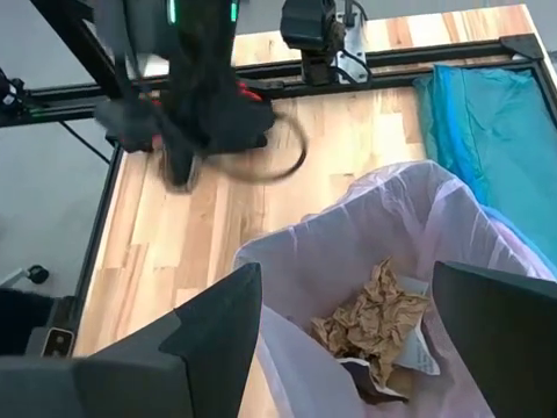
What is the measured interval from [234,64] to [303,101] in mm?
177

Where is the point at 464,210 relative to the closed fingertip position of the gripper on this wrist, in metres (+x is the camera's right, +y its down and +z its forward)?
(0.134, -0.018, 0.189)

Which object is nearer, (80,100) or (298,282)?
(298,282)

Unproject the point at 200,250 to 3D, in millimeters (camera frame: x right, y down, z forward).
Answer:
(-117, 62, 579)

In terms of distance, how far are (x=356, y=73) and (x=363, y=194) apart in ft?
1.371

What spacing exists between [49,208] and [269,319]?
1714mm

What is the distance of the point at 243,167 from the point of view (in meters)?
0.635

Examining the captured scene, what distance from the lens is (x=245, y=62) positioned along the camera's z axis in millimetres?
748

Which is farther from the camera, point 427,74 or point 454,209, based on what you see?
point 427,74

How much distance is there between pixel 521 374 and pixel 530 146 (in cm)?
58.2

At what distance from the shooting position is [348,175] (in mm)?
591

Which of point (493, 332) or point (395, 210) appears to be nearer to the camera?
point (493, 332)

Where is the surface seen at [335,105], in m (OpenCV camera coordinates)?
(0.103, -0.184, 0.662)

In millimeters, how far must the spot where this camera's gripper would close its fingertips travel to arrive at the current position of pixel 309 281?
264

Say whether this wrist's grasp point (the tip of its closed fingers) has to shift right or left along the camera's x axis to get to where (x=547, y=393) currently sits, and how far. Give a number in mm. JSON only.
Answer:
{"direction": "right", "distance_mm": 23}

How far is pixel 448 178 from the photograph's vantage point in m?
0.307

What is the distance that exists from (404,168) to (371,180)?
0.096ft

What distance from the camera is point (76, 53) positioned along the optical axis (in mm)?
616

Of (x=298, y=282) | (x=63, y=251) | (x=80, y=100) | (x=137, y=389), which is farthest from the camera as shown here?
(x=63, y=251)

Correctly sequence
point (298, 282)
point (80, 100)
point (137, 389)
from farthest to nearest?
point (80, 100) > point (298, 282) > point (137, 389)

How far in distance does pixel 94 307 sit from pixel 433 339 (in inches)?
18.52

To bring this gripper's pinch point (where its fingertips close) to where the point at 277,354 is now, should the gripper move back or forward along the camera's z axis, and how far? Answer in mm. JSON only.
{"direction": "forward", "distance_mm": 166}

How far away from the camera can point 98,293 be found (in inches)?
22.79

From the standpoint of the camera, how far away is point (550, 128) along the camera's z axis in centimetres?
53.9

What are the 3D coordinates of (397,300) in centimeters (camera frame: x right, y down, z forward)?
(13.1, 10.0, 40.3)

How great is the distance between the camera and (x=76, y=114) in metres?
0.754

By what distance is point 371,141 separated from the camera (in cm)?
61.3
